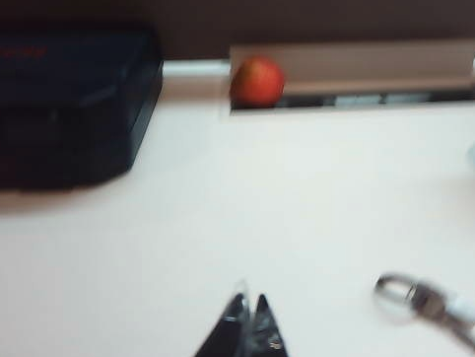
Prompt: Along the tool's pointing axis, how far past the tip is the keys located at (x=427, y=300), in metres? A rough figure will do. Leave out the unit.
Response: 0.16

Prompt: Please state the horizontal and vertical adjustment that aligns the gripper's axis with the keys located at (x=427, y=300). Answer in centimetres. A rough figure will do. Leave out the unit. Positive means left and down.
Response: (-10, 18)

